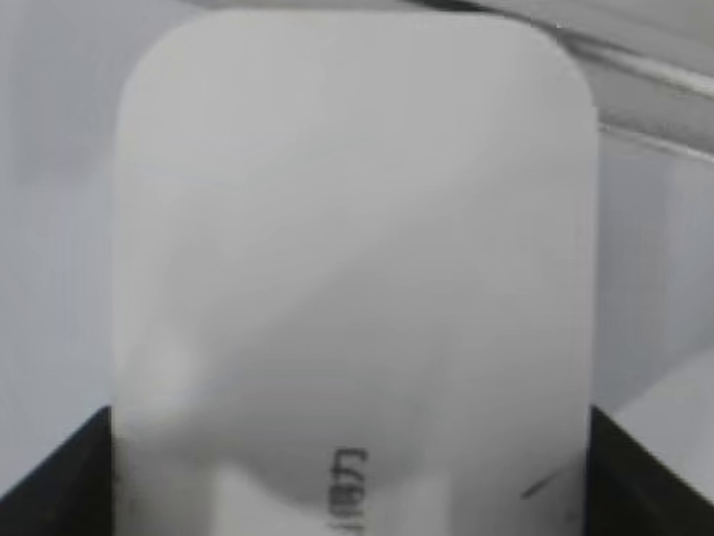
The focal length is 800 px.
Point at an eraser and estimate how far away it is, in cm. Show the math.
Location: (351, 349)
Edge pixels: (115, 358), (592, 367)
Size in the image = √((592 - 115)² + (367 - 358)²) = 477 px
Physical size ≈ 5.9 cm
Distance = focal length · physical size / size in the image = 800 · 5.9 / 477 = 9.9 cm
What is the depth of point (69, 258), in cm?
13.5
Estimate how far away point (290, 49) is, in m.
0.097
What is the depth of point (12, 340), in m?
0.137
